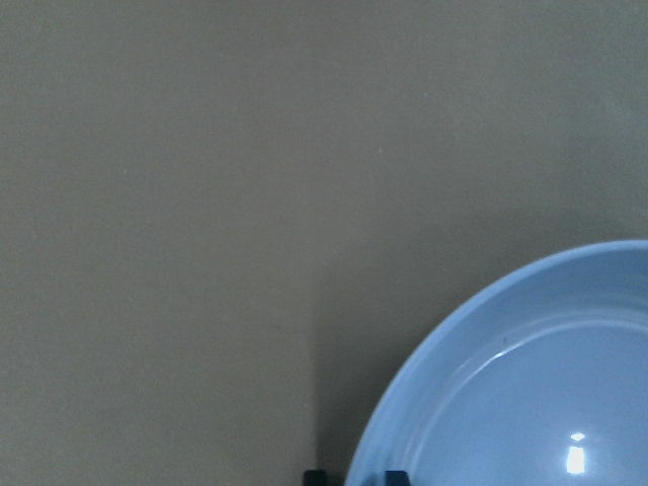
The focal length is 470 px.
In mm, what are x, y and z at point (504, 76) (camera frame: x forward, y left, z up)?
(173, -66, 62)

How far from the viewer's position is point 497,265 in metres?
0.17

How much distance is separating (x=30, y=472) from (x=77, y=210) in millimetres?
83

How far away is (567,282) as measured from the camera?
157 millimetres

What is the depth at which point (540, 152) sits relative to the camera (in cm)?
17.4

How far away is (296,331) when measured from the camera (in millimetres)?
158

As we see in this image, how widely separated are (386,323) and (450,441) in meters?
0.04

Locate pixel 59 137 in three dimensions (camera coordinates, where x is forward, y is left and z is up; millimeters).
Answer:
(152, 86, 35)

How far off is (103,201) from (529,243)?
14.7 cm

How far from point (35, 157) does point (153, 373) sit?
0.08 meters

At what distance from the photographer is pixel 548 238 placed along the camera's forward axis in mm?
172

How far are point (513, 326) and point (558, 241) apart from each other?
0.04 m

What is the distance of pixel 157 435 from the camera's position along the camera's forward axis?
151mm

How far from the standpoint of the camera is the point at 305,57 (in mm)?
164

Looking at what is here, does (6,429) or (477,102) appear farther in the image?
(477,102)

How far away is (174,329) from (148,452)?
4.0 cm

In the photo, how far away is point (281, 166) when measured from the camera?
161mm

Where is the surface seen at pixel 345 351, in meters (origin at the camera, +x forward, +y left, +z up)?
(0.160, -0.007, -0.036)

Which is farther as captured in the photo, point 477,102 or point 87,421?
point 477,102

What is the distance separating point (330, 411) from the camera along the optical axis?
0.520ft
